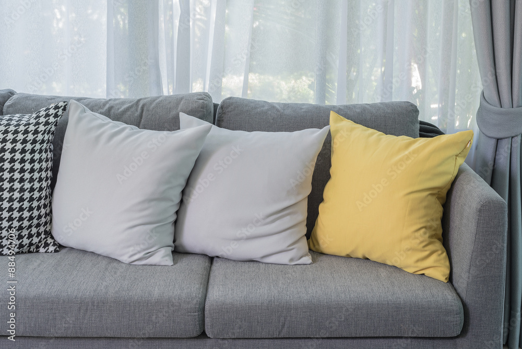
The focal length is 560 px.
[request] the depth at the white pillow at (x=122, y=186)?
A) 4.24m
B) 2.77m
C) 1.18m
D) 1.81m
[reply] D) 1.81m
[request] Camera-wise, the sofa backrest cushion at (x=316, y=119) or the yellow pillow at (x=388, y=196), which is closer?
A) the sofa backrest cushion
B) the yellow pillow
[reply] B) the yellow pillow
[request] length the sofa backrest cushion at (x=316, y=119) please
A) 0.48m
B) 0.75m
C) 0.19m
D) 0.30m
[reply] B) 0.75m
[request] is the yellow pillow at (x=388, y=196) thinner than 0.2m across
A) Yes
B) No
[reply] B) No
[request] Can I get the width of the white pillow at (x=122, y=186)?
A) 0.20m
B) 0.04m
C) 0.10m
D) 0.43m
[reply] D) 0.43m
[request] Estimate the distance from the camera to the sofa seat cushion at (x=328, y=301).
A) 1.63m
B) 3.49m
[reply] A) 1.63m
